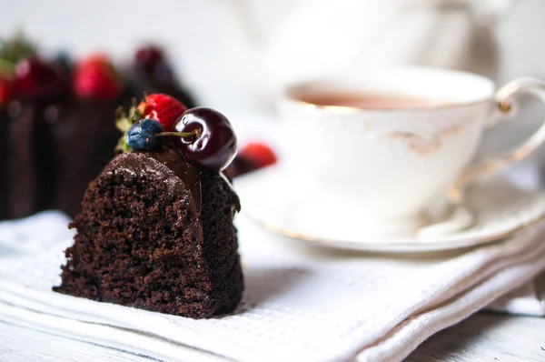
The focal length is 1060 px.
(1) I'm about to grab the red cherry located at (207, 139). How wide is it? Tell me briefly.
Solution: The red cherry located at (207, 139): about 2.5 centimeters.
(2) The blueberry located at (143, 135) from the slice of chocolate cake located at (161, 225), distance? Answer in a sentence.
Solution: I get 3.4 centimeters.
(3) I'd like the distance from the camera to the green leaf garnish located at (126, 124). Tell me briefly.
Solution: Roughly 40.6 centimeters from the viewpoint.
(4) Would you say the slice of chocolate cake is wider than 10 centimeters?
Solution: nope
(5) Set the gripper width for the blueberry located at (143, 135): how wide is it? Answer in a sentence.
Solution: It's about 1.4 centimeters across.
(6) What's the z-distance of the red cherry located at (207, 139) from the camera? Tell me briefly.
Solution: Around 38.4 centimeters.
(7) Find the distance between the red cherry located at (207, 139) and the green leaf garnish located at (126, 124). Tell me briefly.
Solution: Roughly 3.9 centimeters in a straight line.
